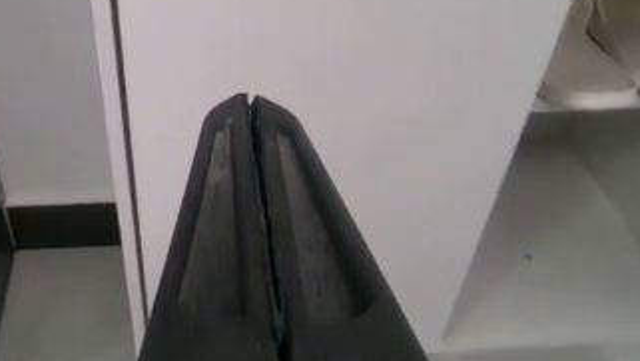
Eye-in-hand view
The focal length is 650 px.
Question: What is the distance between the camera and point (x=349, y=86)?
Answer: Approximately 38.0cm

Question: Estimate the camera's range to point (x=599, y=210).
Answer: Approximately 72.1cm

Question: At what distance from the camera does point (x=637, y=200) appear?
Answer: Approximately 69.3cm

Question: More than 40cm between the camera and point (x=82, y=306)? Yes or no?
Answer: Yes

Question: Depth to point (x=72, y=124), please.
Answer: Approximately 66.2cm

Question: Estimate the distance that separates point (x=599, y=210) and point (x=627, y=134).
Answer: Approximately 8.0cm

